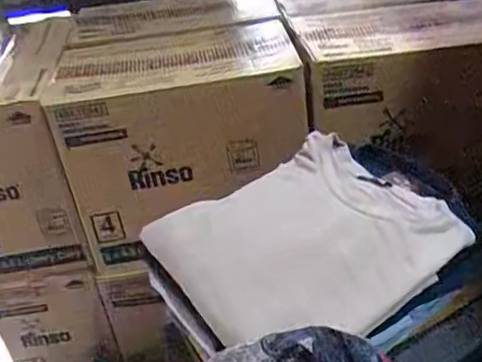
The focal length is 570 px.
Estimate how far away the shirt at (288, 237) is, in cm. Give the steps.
Edge pixels: (216, 337), (418, 180)
Physical size ≈ 29.5 cm
Size in pixels = √((418 − 216)² + (337 − 180)²) = 256 px
Distance from the camera = focal length × physical size / size in pixels = 570 × 29.5 / 256 = 65.7 cm
